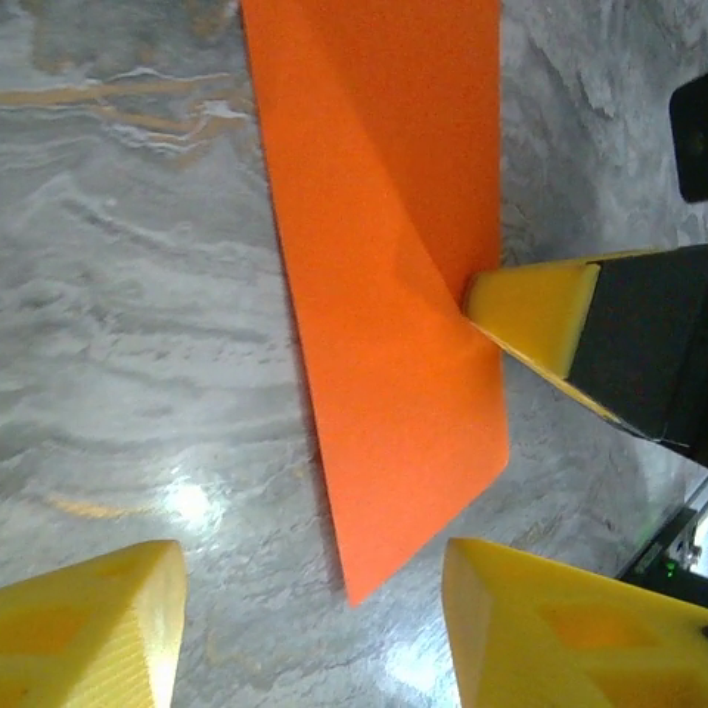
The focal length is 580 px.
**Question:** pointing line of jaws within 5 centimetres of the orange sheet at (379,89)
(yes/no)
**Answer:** No.

